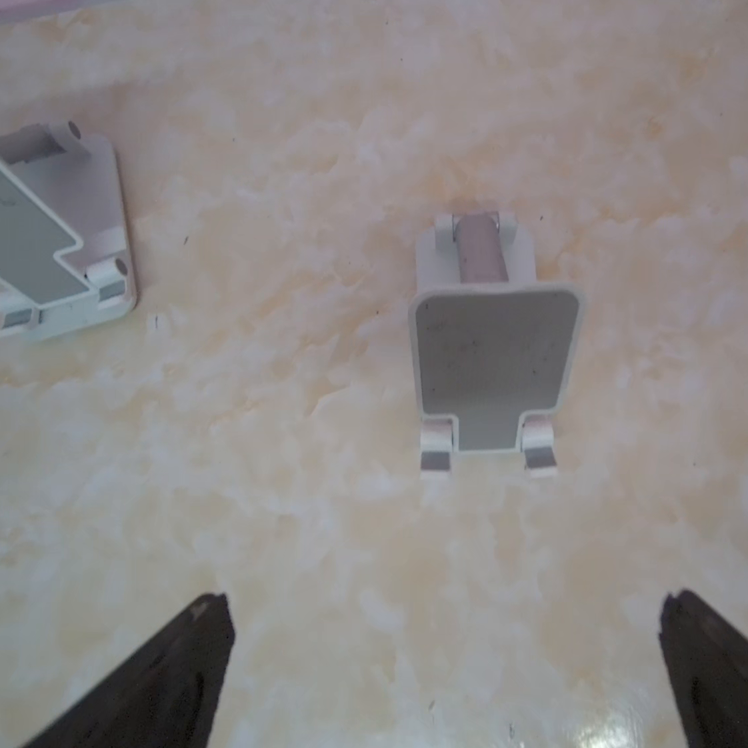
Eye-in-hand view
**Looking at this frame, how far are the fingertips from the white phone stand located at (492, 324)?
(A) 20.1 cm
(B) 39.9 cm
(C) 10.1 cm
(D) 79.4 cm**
C

